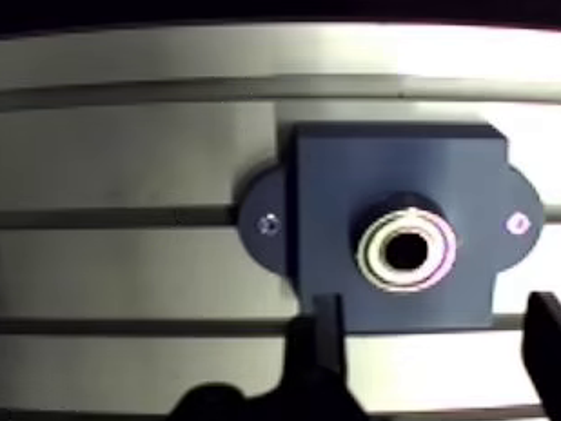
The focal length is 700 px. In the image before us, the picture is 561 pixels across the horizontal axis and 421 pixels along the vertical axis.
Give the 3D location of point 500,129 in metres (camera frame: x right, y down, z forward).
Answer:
(0.084, -0.032, 0.257)

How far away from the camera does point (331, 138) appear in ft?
0.776

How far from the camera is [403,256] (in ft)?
0.807

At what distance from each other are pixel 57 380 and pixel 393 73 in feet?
0.648

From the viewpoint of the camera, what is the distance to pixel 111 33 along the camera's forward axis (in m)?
0.247

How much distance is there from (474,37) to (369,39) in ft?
0.129

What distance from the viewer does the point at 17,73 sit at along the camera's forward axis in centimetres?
25.1

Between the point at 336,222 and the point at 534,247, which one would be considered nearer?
the point at 336,222

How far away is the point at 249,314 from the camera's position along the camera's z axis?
0.937ft

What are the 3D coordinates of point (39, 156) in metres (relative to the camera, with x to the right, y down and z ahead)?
(-0.095, -0.022, 0.263)

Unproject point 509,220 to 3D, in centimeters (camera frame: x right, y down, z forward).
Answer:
(8.8, 0.3, 26.0)

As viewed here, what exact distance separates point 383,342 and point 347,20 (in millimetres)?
134

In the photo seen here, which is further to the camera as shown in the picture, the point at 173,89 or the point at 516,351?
the point at 516,351

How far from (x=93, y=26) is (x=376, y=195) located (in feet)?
0.397

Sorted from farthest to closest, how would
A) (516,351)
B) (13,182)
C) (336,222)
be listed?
(516,351)
(13,182)
(336,222)

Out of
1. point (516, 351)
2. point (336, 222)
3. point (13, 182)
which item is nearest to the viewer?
point (336, 222)

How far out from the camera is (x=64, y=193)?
268 millimetres

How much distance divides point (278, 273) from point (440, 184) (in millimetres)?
72

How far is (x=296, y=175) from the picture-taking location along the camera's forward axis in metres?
0.241

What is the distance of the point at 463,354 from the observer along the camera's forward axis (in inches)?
11.51

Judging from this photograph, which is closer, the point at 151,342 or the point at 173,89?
the point at 173,89

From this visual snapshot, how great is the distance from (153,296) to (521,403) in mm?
174

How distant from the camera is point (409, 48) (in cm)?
24.7
